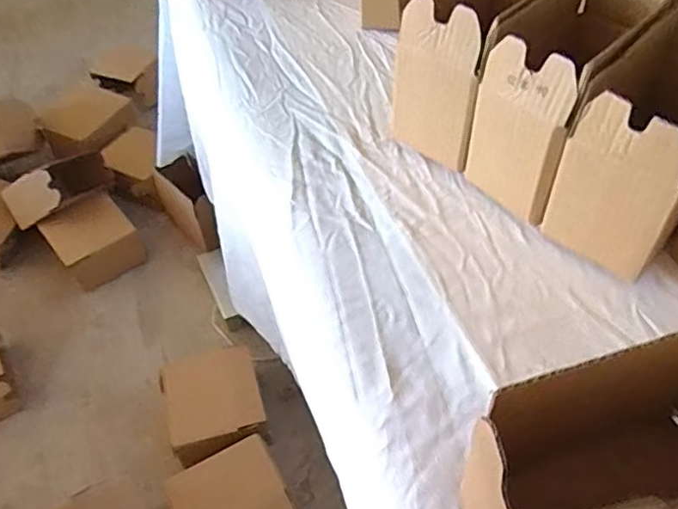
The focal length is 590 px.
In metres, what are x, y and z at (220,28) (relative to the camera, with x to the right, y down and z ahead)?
(-0.179, -0.342, 0.925)

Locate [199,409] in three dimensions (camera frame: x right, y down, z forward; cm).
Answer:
(-27.0, 30.4, 114.8)

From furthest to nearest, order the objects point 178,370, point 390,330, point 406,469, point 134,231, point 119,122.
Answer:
point 119,122 → point 134,231 → point 178,370 → point 390,330 → point 406,469

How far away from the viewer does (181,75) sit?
130.4cm

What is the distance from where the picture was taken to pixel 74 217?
151.2 cm

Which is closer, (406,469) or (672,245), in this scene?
(406,469)

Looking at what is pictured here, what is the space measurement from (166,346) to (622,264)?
1.106m

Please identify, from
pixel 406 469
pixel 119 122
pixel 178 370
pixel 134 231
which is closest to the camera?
pixel 406 469

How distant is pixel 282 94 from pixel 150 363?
2.666 feet

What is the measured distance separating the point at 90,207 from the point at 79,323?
11.48 inches

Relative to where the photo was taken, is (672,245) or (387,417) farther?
(672,245)

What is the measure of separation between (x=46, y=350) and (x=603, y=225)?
1.354 m

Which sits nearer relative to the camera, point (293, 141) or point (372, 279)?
point (372, 279)

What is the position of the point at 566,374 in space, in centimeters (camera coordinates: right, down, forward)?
(11.4, 6.0, 28.8)

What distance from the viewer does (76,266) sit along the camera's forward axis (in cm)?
151.9

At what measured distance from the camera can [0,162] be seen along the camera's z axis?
1797 millimetres

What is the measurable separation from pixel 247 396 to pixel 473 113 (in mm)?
754

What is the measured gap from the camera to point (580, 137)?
0.489m

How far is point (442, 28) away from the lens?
1.847ft

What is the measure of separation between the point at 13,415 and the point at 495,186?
1.147 m

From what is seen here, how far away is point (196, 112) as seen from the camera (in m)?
1.345

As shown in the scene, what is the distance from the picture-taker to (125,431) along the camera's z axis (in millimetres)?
1247

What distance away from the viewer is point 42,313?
1.526 metres
